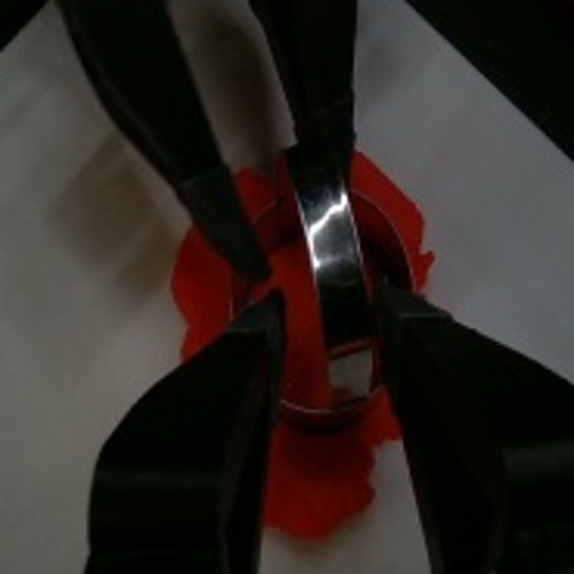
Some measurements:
The camera is separated from the spot at (463, 169) by 17.4 centimetres.
The camera is separated from the spot at (321, 439) by 15.3 centimetres.
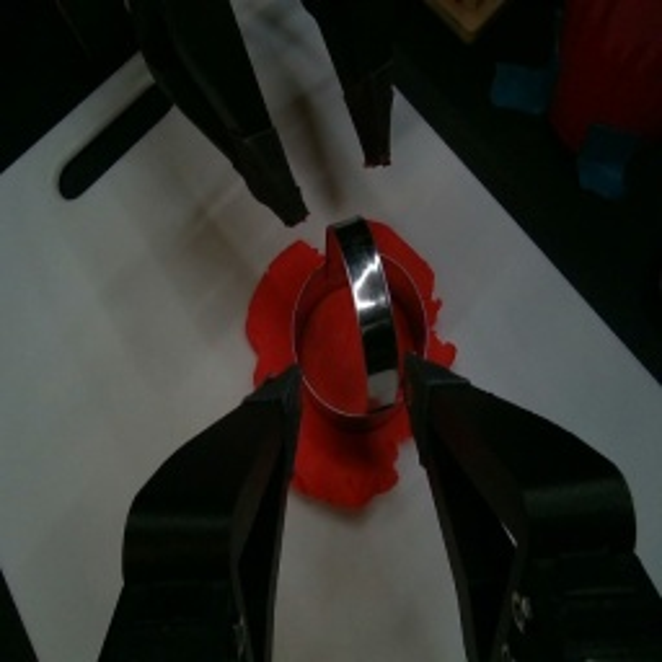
The camera is separated from the dough at (337, 427) by 17.0 centimetres.
The camera is separated from the spot at (554, 495) by 7.2 centimetres.
